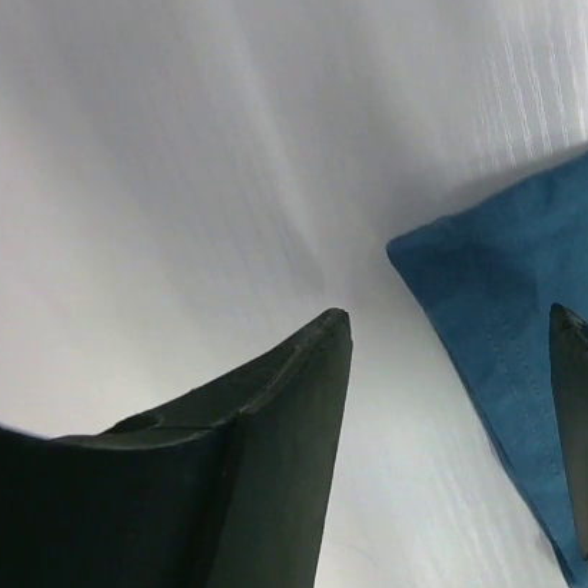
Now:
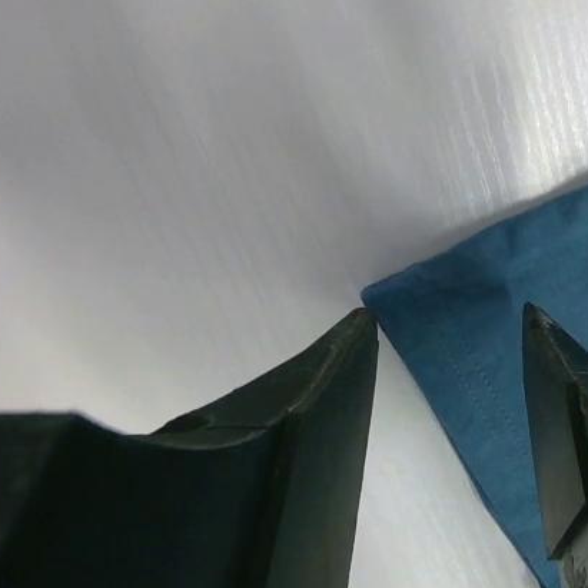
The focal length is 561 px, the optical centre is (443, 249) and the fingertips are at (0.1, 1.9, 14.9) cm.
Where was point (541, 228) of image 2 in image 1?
[581, 180]
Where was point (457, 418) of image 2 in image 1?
[476, 366]
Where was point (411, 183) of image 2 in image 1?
[446, 125]
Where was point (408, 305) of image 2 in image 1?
[434, 261]
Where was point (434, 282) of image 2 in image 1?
[463, 237]
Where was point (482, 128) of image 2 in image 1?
[527, 63]
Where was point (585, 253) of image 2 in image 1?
out of view
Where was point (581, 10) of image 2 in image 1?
out of view
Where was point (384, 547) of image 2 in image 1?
[395, 497]
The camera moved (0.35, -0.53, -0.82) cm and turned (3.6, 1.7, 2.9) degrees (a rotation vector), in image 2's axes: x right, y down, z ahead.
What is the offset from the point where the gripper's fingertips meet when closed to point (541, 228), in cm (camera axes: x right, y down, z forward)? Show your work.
In image 1: (581, 180)
Lens distortion: small
Without the rotation = (581, 180) rotated by (-3.6, -1.7, -2.9) degrees = (560, 210)
Parallax in x = 560 − 541 = 19 px
Pixels from centre = 560 − 443 = 117 px
Depth = (focal length × move right − pixels from centre × move ahead) ÷ parallax = (561 × 0.35 − 117 × (-0.82)) ÷ 19 = (196.35 − (-95.94)) ÷ 19 = 292.29 ÷ 19 = 15.4 cm
Right of the camera = (x − centre x) × depth ÷ focal length = (541 − 443) × 15.4 ÷ 561 = 2.7 cm
Down from the camera = (y − centre y) × depth ÷ focal length = (228 − 249) × 15.4 ÷ 561 = -0.6 cm
From the fingertips = (right, down, depth) − fingertips = (2.7, -0.6, 15.4) − (0.1, 1.9, 14.9) = (2.6, -2.5, 0.5) cm
Between the fingers? no
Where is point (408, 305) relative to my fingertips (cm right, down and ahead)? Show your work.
In image 1: (434, 261)
Lens distortion: small
Without the rotation = (434, 261) rotated by (-3.6, -1.7, -2.9) degrees = (419, 297)
Parallax in x = 419 − 408 = 11 px
Pixels from centre = 419 − 443 = -24 px
Depth = (focal length × move right − pixels from centre × move ahead) ÷ parallax = (561 × 0.35 − (-24) × (-0.82)) ÷ 11 = (196.35 − 19.68) ÷ 11 = 176.67 ÷ 11 = 16.1 cm
Right of the camera = (x − centre x) × depth ÷ focal length = (408 − 443) × 16.1 ÷ 561 = -1.0 cm
Down from the camera = (y − centre y) × depth ÷ focal length = (305 − 249) × 16.1 ÷ 561 = 1.6 cm
From the fingertips = (right, down, depth) − fingertips = (-1.0, 1.6, 16.1) − (0.1, 1.9, 14.9) = (-1.1, -0.3, 1.2) cm
Between the fingers? maybe
